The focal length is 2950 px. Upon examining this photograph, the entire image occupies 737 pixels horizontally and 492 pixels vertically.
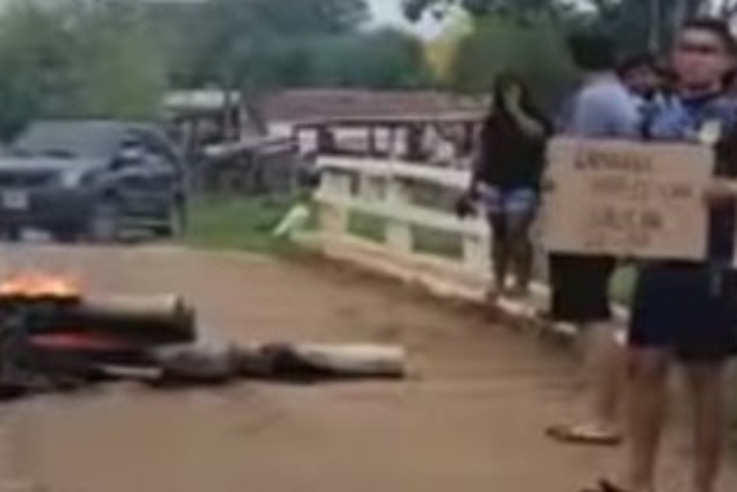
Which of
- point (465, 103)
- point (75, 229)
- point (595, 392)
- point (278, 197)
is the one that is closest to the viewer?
point (595, 392)

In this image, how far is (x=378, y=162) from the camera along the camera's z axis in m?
26.5

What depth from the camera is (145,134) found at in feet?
132

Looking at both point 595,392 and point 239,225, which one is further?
point 239,225

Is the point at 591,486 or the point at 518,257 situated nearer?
the point at 591,486

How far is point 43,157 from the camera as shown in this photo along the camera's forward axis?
36.6m

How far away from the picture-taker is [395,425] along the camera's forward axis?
14555mm

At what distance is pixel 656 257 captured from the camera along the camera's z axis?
452 inches

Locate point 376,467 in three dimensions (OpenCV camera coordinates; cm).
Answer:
(4, 97, 1296)

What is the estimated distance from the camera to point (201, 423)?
1467 cm

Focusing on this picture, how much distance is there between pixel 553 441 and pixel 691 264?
8.73ft

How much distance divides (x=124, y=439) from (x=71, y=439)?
0.85 ft

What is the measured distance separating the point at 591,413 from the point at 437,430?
78cm

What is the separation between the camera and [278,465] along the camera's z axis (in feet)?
42.7

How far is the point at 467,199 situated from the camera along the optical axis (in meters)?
21.0

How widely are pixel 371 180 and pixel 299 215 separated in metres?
5.49

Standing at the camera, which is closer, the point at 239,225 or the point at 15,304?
the point at 15,304

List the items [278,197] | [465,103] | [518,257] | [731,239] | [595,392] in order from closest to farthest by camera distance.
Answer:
[731,239] → [595,392] → [518,257] → [278,197] → [465,103]

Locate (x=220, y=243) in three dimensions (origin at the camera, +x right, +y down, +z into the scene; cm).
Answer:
(-169, -3, 3376)

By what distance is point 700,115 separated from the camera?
1170 centimetres

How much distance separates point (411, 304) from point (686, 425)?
8383mm

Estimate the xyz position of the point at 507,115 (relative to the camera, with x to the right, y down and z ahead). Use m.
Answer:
(0.87, -0.82, 18.56)

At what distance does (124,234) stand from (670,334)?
2586cm
